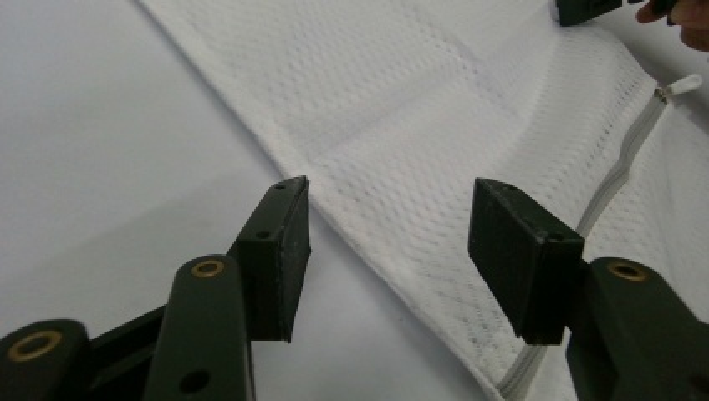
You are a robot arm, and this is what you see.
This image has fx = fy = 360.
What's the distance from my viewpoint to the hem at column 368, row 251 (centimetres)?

14.6 cm

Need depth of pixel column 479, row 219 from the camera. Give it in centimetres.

10.0 cm

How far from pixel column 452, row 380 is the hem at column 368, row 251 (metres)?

0.058 m

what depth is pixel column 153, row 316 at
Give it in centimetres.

6.8 cm

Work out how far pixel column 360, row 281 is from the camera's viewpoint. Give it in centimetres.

14.1 cm

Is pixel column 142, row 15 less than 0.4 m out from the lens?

yes

